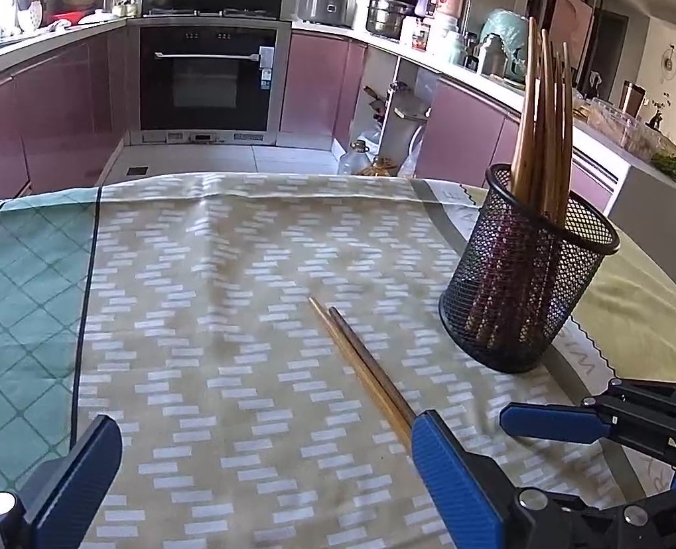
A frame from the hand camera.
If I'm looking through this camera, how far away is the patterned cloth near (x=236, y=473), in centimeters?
Close to 14.8 cm.
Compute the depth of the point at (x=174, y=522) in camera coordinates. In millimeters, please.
I'd say 124 mm.
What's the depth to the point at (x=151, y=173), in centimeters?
Its depth is about 186.3 cm.
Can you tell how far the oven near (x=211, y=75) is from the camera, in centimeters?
Estimated at 201.8 cm.
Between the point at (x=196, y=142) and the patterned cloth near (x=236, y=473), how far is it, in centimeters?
I get 239.7 cm.
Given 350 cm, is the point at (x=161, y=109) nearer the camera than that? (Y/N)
Y
